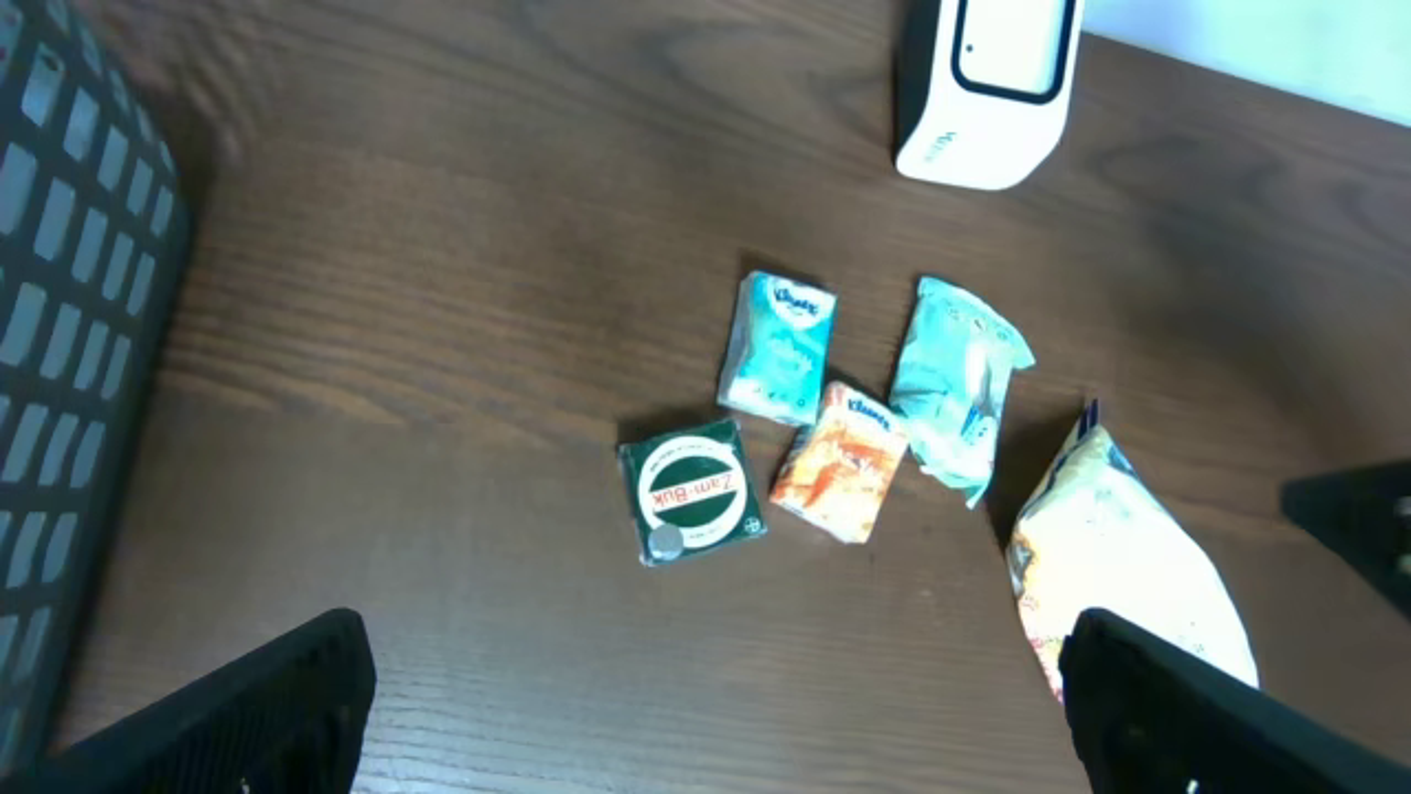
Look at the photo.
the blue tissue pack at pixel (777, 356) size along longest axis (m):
0.075
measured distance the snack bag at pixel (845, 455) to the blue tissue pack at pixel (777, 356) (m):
0.064
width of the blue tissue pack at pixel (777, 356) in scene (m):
0.052
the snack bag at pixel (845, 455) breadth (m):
0.054
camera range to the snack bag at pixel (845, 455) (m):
0.378
